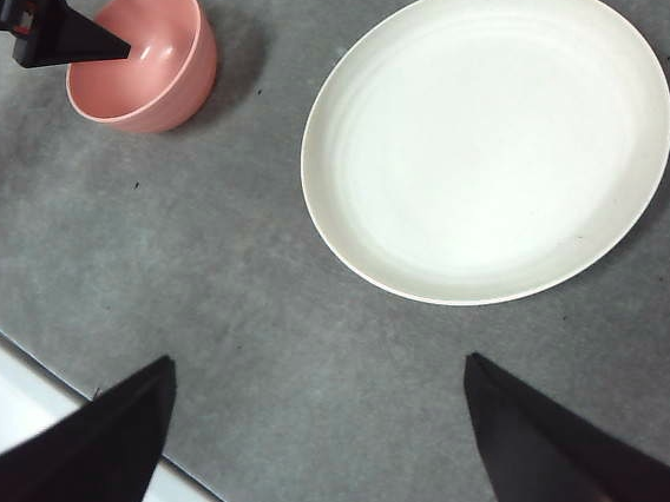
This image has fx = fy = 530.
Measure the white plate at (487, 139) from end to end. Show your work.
Real span ≈ 20.3 cm
Edge pixels: (318, 227), (656, 58)
Span in the image = √((656 − 318)² + (227 − 58)²) = 378 px
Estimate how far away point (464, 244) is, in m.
0.306
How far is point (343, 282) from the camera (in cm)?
33.4
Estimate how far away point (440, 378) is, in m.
0.292
